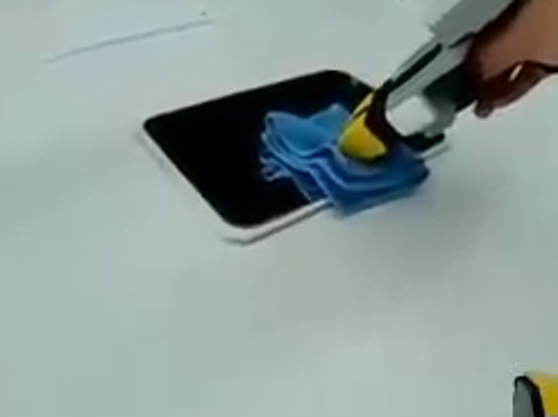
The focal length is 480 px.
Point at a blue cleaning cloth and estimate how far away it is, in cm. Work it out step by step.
Position in the image: (300, 143)
Endpoints: (266, 122), (402, 194)
Apparent span = √((402 − 266)² + (194 − 122)²) = 154 px
Actual span ≈ 12.2 cm
Depth = focal length × actual span ÷ apparent span = 480 × 12.2 ÷ 154 = 38.0 cm
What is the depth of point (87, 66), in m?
0.530
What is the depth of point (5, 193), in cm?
34.8
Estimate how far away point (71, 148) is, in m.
0.398
